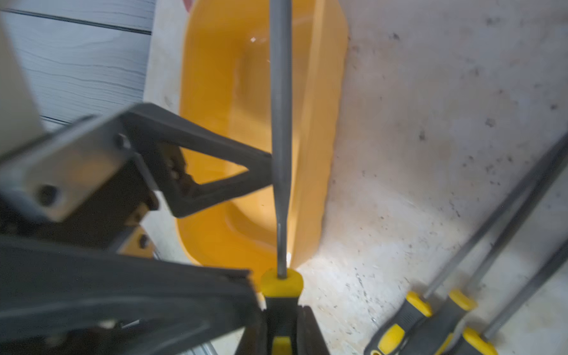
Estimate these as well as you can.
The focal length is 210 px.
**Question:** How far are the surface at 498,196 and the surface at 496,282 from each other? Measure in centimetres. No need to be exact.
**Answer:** Around 5cm

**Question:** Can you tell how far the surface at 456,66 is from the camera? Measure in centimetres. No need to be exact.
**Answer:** Around 14cm

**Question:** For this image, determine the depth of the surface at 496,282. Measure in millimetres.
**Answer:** Around 126mm

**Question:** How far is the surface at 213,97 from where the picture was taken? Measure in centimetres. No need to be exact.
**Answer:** Around 24cm

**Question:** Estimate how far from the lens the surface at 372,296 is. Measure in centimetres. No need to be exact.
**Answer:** Around 17cm

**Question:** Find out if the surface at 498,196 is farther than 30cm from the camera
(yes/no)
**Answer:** No

